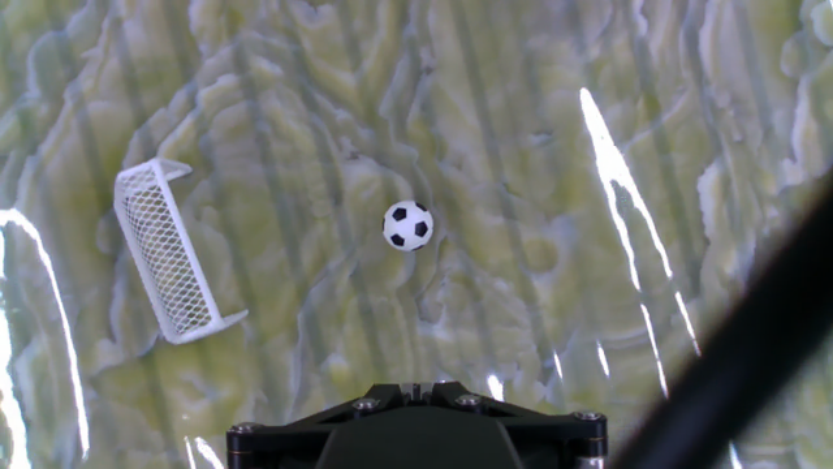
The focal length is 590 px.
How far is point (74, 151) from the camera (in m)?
0.422
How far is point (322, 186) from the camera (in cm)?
42.7
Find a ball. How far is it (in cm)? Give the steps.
Position in the image: (409, 220)
Endpoints: (383, 226), (432, 226)
Span in pixels = 432 - 383 = 49 px
Physical span ≈ 3.4 cm
Depth = focal length × physical span / span in pixels = 590 × 3.4 / 49 = 40.9 cm
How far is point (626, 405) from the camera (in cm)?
43.5
